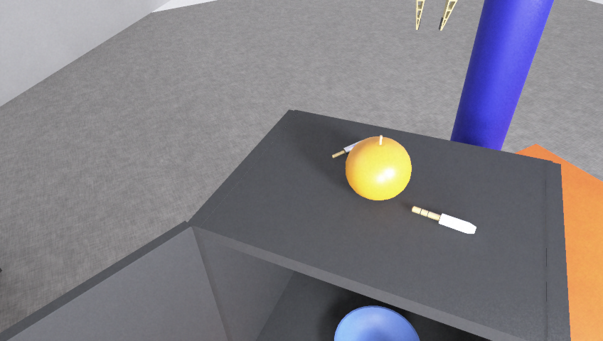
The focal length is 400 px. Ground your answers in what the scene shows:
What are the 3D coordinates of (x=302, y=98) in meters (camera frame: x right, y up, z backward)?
(0.007, 0.507, -2.810)

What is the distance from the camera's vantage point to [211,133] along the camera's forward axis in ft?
8.240

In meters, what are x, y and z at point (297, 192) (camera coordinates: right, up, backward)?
(-0.004, -0.026, -0.461)

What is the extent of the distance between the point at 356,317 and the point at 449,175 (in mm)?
311

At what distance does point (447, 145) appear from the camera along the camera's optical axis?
1.698 feet

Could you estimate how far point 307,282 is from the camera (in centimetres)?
74.2

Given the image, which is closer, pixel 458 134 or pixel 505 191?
pixel 505 191

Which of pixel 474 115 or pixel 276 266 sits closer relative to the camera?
pixel 474 115

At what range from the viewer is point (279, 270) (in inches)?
26.99

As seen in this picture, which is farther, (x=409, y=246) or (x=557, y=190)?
(x=557, y=190)

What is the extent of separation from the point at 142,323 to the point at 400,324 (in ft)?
1.314

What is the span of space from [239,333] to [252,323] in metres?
0.037

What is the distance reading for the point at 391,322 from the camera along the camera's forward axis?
654 mm

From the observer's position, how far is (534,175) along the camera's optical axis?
18.37 inches

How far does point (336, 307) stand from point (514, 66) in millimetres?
469

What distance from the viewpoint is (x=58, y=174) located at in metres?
2.259

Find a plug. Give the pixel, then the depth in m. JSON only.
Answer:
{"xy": [447, 220], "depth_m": 0.405}

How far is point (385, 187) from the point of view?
408mm
